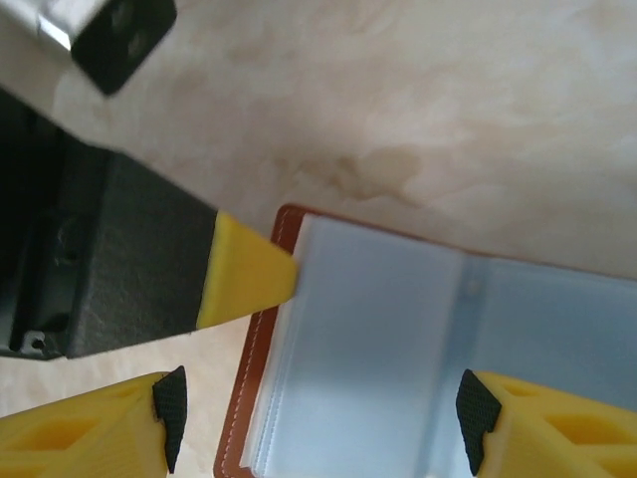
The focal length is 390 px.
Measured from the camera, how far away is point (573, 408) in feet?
0.233

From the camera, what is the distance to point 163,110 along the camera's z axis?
9.57 inches

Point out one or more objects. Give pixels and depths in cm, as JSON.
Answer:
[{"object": "open card holder", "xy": [398, 339], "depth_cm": 14.1}]

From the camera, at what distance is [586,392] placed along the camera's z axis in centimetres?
12.6

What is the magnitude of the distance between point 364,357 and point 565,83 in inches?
5.15

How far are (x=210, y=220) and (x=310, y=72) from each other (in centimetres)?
12.4

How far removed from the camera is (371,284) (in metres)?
0.142

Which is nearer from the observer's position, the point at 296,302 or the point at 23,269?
the point at 23,269

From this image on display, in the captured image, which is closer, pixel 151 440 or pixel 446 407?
pixel 151 440

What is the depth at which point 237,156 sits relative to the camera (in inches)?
8.38

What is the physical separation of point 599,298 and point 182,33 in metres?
0.264

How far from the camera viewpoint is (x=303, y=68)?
0.669 feet

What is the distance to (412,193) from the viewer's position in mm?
169

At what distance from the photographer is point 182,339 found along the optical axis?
208 millimetres

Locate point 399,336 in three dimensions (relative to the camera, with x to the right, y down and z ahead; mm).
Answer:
(29, 33, 141)

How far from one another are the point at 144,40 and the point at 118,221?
0.076 meters

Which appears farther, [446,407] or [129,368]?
[129,368]

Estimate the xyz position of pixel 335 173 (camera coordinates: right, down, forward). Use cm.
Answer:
(0.8, -3.3, 18.6)
